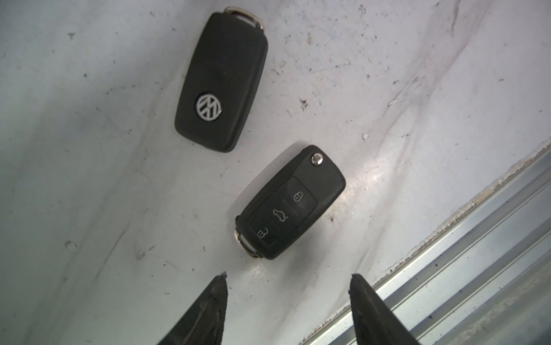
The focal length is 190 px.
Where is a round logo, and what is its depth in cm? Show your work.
Pixel: (207, 105)
Endpoints: (197, 113), (219, 101)
Size in pixels = √((219 - 197)² + (113 - 101)²) = 25 px
Real size ≈ 1.2 cm
Distance from the camera = focal length × real size / size in pixels = 190 × 1.2 / 25 = 9.1 cm
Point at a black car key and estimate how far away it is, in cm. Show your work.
Pixel: (299, 193)
Endpoints: (244, 249), (331, 161)
Size in pixels = √((331 - 244)² + (249 - 161)²) = 124 px
Real size ≈ 7.1 cm
Distance from the camera = focal length × real size / size in pixels = 190 × 7.1 / 124 = 10.9 cm
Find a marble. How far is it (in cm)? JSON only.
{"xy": [414, 86], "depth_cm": 11.6}
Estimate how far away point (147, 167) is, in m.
0.109
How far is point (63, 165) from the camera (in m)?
0.105
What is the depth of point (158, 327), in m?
0.119
